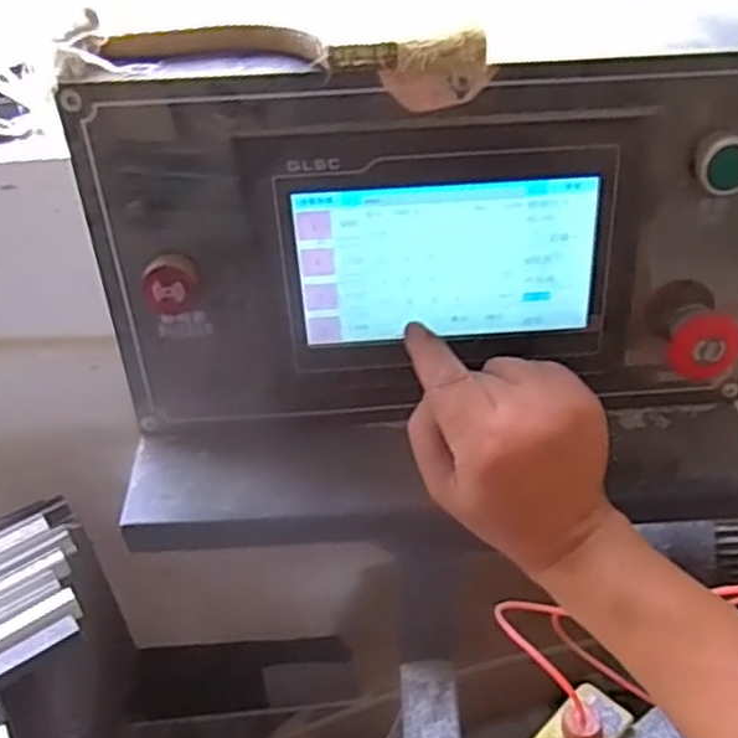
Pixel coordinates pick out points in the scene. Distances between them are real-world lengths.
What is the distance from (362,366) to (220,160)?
0.444 ft

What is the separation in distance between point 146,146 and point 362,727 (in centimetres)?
114.8

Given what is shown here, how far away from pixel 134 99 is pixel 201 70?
0.113ft

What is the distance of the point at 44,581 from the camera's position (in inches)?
34.81

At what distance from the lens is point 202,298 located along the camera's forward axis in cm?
45.8

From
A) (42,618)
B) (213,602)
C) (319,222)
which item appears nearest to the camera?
(319,222)

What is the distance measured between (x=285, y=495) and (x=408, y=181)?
18.1 centimetres

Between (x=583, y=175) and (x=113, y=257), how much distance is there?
9.63 inches

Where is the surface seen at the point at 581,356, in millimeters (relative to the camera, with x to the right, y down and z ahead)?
(121, -7, 474)

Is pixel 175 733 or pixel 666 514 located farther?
pixel 175 733

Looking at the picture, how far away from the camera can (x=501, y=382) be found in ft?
1.33

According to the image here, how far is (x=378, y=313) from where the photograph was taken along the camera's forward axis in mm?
456

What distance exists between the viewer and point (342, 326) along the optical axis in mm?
460

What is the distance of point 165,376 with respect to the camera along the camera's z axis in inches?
19.06

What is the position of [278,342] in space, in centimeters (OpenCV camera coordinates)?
(-5.0, -1.4, 47.0)

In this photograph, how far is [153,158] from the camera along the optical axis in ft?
1.37

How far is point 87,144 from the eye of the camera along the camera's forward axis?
413mm

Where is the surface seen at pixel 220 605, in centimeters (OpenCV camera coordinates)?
(-24.1, 38.6, 137.2)

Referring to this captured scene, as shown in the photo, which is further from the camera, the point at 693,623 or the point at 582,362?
the point at 582,362

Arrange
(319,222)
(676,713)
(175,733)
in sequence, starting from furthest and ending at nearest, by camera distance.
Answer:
(175,733)
(319,222)
(676,713)

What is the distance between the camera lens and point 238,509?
0.46 metres

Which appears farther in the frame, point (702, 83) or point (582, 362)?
point (582, 362)

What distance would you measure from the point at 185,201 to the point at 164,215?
14mm
